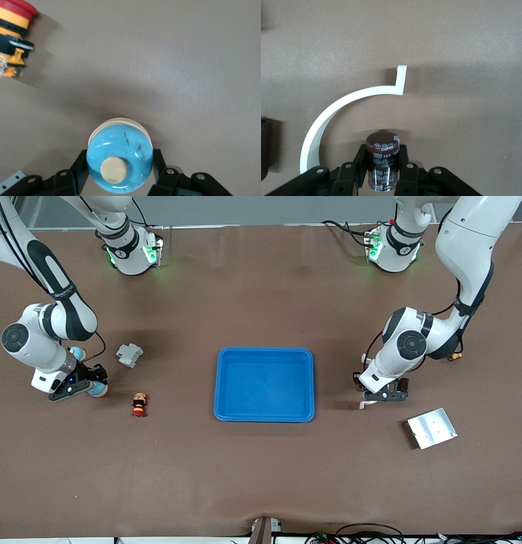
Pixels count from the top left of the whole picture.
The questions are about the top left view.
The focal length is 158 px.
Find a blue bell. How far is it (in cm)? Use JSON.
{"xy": [120, 159], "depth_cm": 11.9}
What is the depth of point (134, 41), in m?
0.171
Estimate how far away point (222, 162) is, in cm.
17.8
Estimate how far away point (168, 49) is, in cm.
17.0
